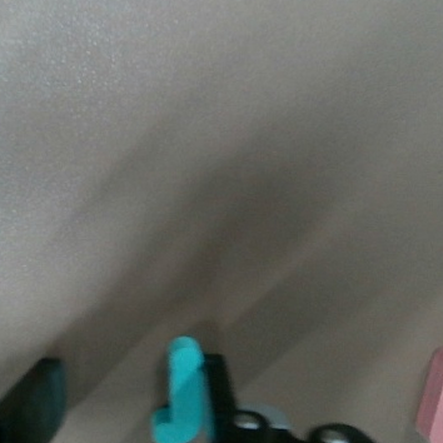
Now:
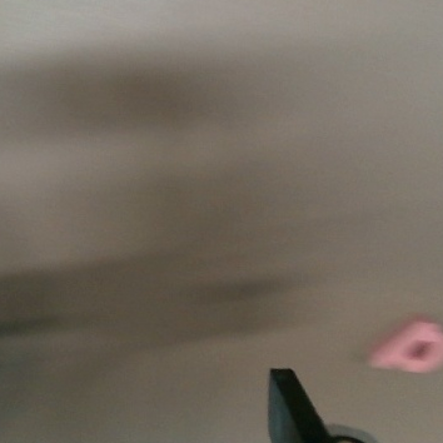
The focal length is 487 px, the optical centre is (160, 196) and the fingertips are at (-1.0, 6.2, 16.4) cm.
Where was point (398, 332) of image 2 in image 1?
[435, 384]
